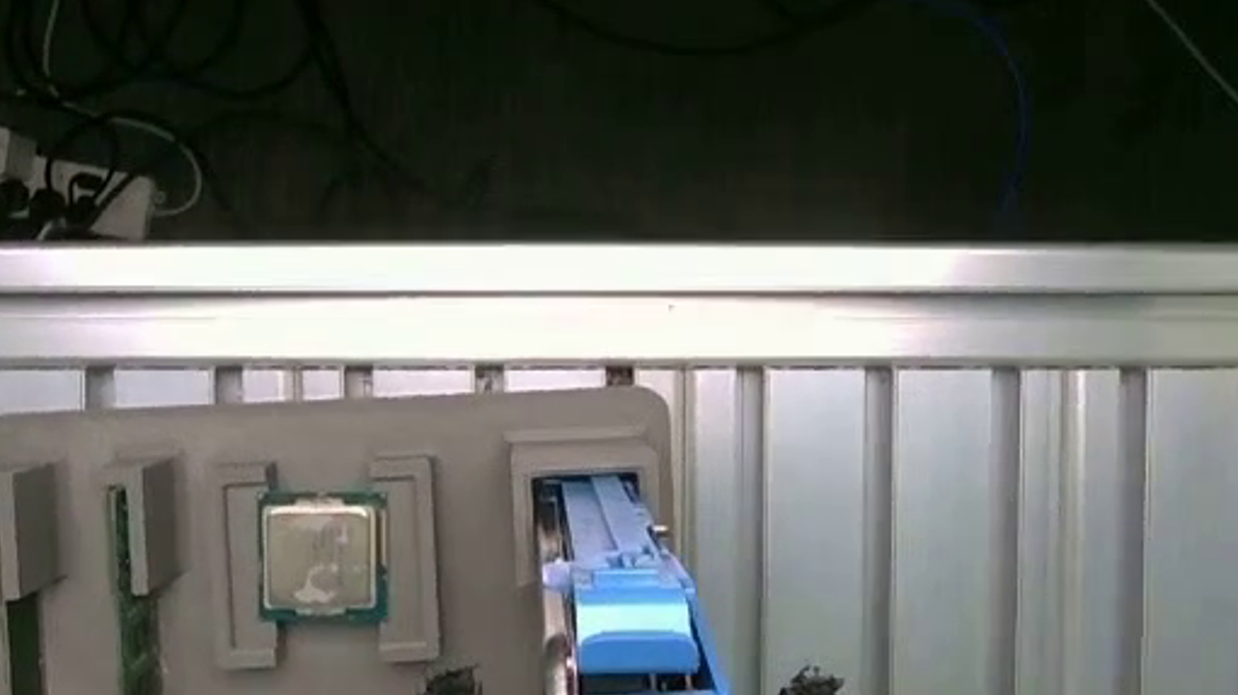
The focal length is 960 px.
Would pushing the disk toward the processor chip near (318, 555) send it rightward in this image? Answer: no
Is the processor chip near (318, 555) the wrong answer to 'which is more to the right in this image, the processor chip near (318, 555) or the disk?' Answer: yes
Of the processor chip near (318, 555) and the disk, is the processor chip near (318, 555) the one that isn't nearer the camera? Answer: yes
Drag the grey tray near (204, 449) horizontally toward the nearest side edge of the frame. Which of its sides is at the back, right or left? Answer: right
